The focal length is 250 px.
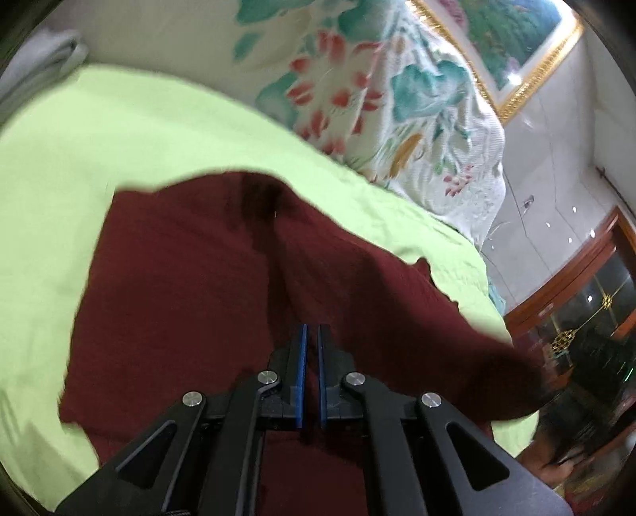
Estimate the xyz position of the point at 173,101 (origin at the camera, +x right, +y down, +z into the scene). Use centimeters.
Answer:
(-17.3, -20.5, 21.6)

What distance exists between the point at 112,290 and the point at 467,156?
75.3cm

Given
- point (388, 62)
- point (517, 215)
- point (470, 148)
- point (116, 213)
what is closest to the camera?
point (116, 213)

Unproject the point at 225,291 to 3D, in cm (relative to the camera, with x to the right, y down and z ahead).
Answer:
(-5.8, 1.6, 15.4)

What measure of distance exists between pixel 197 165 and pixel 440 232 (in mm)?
602

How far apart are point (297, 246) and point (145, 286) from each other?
0.364 feet

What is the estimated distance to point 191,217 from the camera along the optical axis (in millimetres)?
157

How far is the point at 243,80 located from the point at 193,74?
0.076 meters

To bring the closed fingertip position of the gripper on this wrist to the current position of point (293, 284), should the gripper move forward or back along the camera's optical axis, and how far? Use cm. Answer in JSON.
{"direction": "forward", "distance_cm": 3.9}

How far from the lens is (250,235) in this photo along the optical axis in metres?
0.188

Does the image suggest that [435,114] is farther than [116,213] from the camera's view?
Yes

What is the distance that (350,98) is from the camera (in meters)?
0.326

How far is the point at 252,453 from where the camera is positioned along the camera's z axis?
0.049 metres

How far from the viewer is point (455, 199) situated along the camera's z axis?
0.618 m

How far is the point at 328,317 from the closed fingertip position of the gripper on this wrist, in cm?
2.7

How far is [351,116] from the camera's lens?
354 millimetres

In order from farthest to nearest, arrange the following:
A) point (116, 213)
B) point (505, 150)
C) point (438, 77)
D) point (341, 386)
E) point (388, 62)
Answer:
point (505, 150) > point (438, 77) > point (388, 62) > point (116, 213) > point (341, 386)

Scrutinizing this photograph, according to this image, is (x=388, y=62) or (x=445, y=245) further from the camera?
(x=445, y=245)

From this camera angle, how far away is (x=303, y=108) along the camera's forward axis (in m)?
0.335

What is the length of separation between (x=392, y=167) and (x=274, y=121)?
26.3cm

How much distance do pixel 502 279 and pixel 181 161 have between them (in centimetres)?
203.2

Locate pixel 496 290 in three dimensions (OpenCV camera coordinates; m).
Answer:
(1.394, 0.183, 1.485)

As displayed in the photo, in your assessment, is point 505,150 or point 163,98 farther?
point 505,150

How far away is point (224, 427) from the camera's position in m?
0.055

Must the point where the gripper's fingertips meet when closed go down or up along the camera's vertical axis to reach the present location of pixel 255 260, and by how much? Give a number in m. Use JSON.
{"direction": "up", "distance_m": 0.039}

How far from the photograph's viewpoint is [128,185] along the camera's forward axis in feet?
0.498

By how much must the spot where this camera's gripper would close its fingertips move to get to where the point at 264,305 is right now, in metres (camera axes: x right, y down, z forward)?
(-0.033, -0.008, 0.033)
